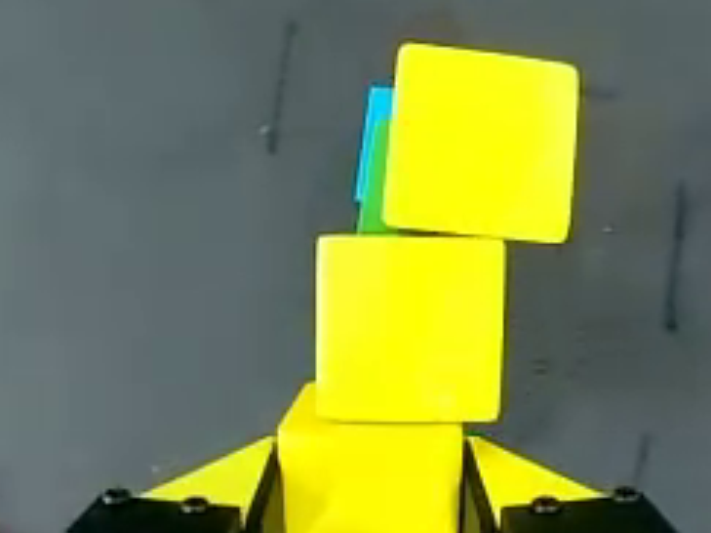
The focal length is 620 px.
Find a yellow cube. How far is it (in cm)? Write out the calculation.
Location: (481, 133)
Opposite edges: (389, 134), (575, 152)
Apparent span = sqrt((575 - 389)**2 + (152 - 134)**2) = 187 px
True span ~ 3.0 cm
Distance from the camera = focal length * true span / apparent span = 620 * 3.0 / 187 = 9.9 cm
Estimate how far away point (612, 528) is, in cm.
6.6
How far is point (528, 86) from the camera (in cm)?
9.8
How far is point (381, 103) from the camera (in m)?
0.157
